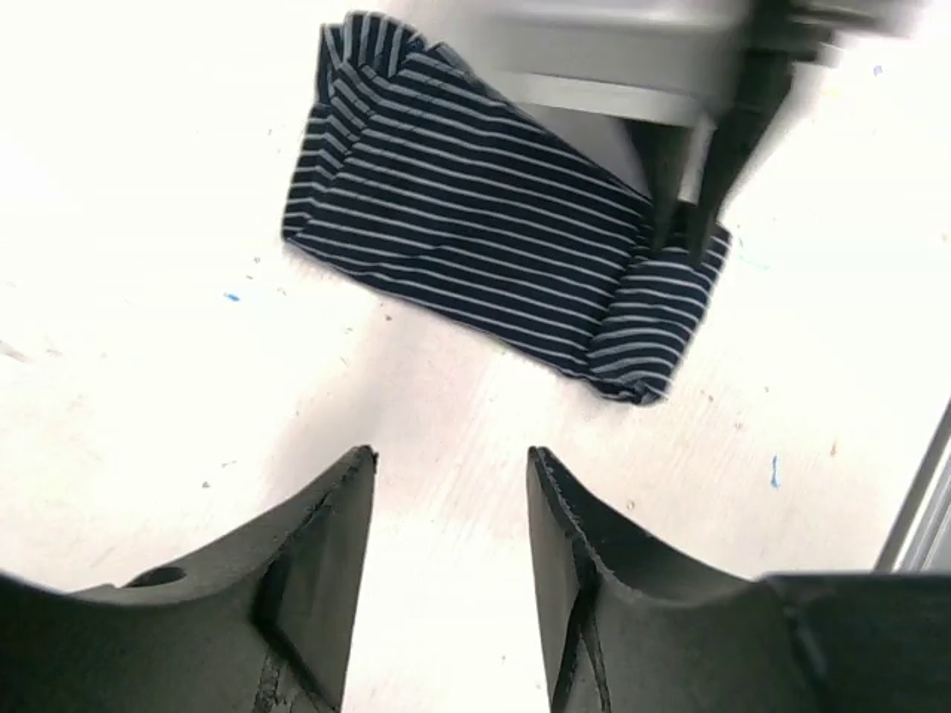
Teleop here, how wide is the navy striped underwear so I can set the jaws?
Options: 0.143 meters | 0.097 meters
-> 0.097 meters
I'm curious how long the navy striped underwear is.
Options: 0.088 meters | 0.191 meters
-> 0.191 meters
